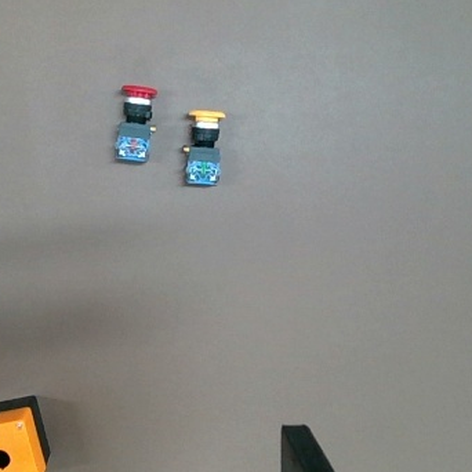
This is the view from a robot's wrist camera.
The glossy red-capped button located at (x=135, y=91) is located 44 cm from the end effector's fingertips.
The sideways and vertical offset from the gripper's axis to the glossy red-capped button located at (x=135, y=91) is 1 cm left and 17 cm up.
